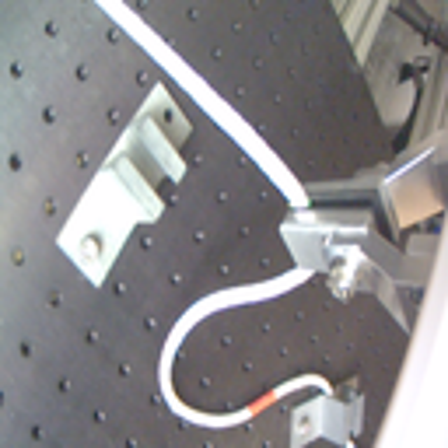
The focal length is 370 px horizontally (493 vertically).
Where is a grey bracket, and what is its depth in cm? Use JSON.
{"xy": [124, 194], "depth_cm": 17.8}
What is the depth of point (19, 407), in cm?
16.2
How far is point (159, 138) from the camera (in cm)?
17.7
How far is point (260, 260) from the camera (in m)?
0.254
